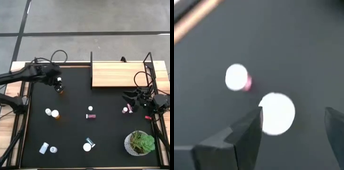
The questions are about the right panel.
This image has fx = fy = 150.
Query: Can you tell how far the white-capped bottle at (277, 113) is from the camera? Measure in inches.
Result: 7.5 inches
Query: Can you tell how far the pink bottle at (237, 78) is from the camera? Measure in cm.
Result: 19.8 centimeters
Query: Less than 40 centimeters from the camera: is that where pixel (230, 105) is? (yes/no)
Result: Yes
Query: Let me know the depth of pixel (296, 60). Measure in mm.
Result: 250 millimeters
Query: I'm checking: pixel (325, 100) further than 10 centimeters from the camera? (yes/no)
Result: Yes
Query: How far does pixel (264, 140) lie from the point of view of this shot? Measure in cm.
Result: 24.8 centimeters
